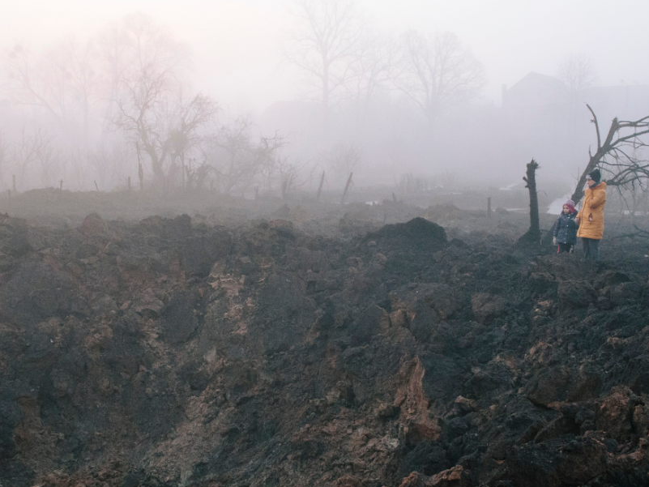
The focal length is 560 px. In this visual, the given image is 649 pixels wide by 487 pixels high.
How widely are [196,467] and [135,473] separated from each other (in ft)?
2.38

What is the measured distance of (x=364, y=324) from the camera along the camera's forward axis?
7.98 metres

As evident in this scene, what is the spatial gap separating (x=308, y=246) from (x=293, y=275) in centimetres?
129

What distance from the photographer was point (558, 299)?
727 cm

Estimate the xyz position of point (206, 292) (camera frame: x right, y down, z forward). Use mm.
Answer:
(-2014, 833, 9592)

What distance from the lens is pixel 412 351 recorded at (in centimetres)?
704

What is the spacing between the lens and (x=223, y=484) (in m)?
5.06

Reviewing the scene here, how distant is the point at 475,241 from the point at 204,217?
6830 mm

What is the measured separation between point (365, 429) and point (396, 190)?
98.6ft

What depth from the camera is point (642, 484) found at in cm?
356

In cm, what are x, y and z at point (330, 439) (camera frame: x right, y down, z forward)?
(6, 216, 618)

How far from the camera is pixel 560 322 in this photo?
268 inches

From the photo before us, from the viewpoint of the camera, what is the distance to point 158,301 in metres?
9.23

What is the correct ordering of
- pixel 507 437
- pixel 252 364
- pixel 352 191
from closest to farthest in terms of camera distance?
pixel 507 437
pixel 252 364
pixel 352 191

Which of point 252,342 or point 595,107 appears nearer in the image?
point 252,342

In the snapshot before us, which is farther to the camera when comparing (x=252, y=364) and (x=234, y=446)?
(x=252, y=364)

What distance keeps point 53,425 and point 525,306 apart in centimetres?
634

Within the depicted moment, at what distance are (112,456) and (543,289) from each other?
239 inches

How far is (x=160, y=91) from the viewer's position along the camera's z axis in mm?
29192

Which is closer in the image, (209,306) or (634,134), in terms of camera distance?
(209,306)

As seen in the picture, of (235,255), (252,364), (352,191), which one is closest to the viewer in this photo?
(252,364)

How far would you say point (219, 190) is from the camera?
1128 inches

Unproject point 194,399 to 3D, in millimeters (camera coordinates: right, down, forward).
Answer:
(-1811, 2174, 7791)
